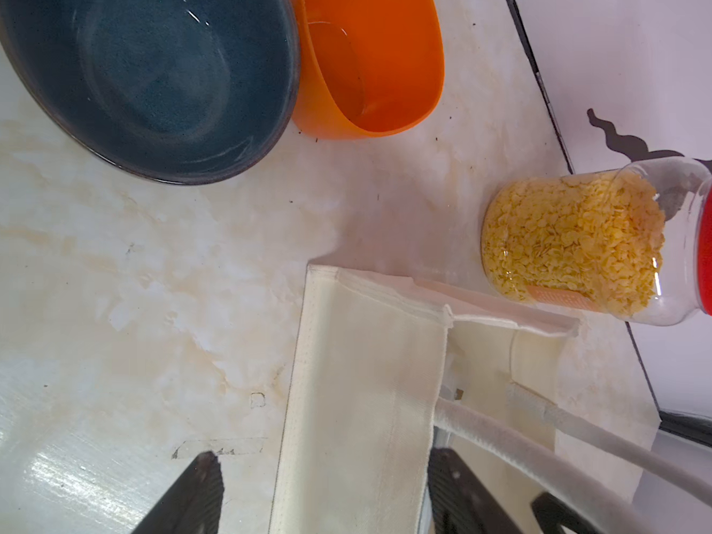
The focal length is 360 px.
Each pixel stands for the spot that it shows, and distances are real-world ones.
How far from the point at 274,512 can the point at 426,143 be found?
0.345m

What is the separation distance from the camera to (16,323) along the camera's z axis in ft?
0.611

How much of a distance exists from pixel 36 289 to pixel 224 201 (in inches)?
4.89

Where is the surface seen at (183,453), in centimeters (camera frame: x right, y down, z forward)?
(-12.5, 12.6, 24.5)

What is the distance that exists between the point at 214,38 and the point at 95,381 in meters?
0.221

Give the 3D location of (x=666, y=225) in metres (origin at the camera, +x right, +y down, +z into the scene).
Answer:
(0.246, -0.030, 0.315)

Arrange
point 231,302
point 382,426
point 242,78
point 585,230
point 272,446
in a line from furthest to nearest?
point 585,230
point 272,446
point 231,302
point 242,78
point 382,426

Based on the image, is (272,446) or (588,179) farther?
(588,179)

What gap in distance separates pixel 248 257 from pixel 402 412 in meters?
0.151

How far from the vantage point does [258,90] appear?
8.73 inches

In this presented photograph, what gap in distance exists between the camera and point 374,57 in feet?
0.990

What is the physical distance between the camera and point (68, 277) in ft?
0.656

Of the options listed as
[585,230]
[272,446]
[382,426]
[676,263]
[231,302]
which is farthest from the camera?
[585,230]

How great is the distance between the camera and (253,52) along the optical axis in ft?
0.727

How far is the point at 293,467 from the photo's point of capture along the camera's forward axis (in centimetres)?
29.4

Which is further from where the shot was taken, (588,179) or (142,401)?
(588,179)

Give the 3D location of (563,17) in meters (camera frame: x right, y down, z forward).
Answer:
(0.241, -0.275, 0.455)

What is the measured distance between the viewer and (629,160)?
533 mm

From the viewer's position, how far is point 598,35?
1.480 feet

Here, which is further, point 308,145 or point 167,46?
point 308,145

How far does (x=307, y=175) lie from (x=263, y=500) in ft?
0.824

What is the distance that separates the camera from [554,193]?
38.0 centimetres

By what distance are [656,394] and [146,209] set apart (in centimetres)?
105.0
